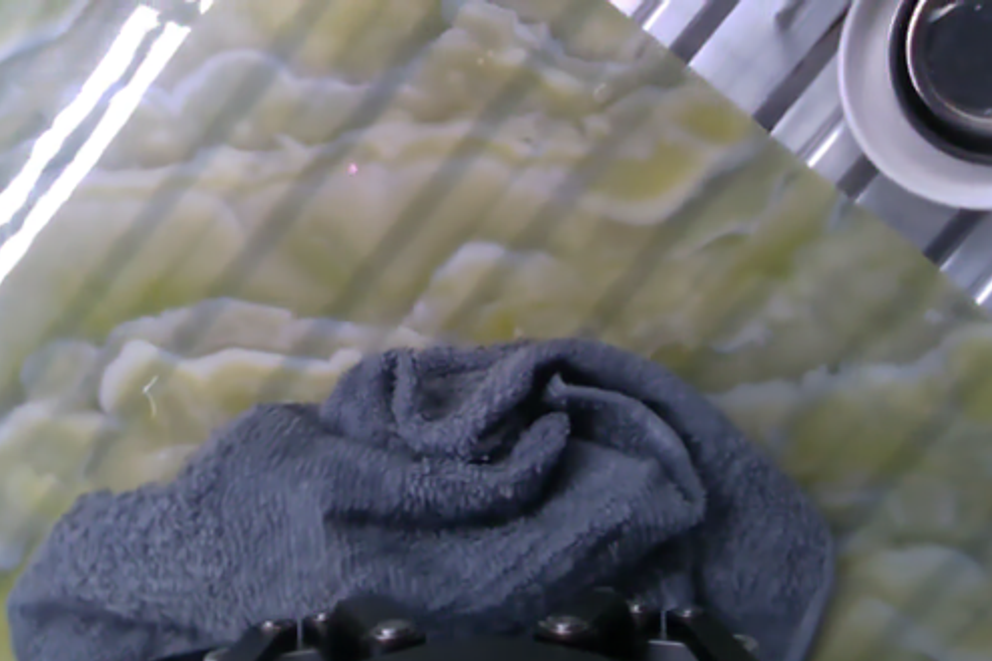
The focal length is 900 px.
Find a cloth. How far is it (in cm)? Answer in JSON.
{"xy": [511, 475], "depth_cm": 26.8}
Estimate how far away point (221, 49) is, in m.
0.350
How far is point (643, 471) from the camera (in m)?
0.284
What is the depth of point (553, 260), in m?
0.345
